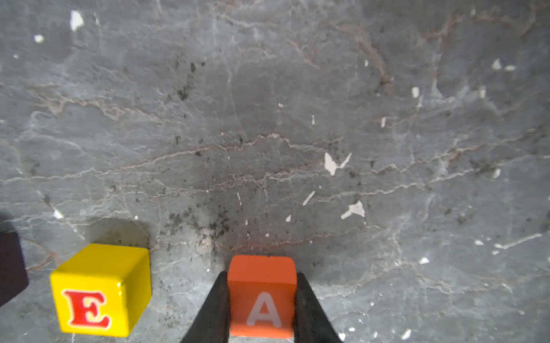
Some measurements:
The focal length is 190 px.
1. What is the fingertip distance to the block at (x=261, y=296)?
1.3cm
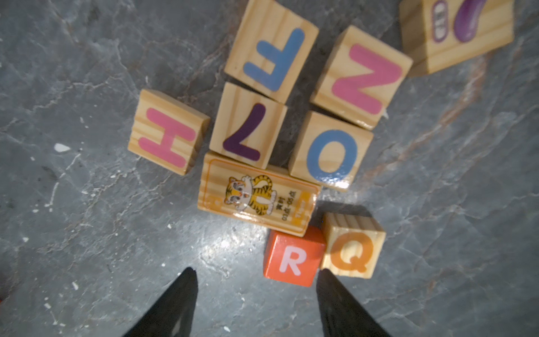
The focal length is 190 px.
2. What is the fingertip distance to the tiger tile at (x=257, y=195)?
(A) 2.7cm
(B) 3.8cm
B
